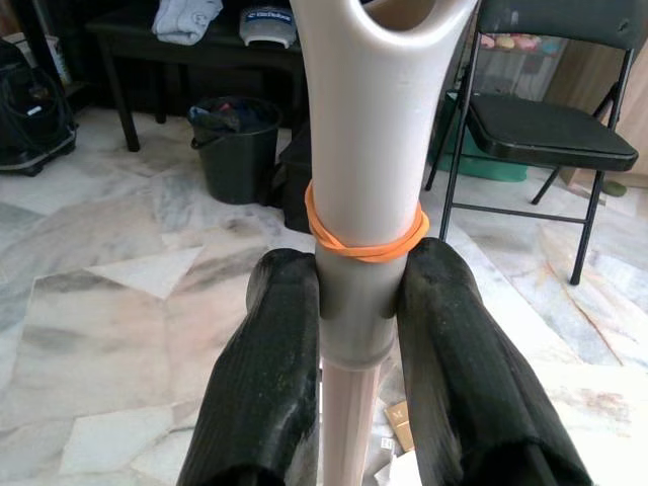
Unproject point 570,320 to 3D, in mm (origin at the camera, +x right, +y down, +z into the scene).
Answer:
(624, 206, 1063)

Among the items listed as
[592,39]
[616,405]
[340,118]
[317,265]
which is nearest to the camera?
[340,118]

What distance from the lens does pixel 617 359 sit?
0.985m

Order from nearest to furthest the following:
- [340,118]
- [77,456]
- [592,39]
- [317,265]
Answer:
[340,118]
[317,265]
[77,456]
[592,39]

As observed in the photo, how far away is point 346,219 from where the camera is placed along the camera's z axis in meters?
0.075

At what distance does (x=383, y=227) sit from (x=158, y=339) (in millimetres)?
957

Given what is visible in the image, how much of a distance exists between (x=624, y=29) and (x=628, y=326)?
2.503 feet

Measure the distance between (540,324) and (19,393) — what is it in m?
1.176

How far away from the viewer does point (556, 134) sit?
3.249 feet

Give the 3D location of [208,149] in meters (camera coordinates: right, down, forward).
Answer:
(-0.350, -0.265, 1.198)

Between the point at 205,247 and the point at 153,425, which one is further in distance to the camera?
the point at 205,247

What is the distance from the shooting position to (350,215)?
7.4 cm

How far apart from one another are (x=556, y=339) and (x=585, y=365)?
0.263 ft

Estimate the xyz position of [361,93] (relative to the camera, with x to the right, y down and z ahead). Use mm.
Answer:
(5, -22, 61)

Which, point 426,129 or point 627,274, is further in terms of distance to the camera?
point 627,274

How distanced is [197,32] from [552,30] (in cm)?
96.9

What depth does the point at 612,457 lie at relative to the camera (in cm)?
81.3

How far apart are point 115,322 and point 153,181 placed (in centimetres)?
58.0

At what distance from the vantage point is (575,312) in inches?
42.74

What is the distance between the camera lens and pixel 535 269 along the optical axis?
1199 mm

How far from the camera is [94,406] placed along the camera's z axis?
0.805 metres

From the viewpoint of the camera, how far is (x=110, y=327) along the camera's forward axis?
3.059 feet

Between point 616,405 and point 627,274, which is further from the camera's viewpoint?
point 627,274
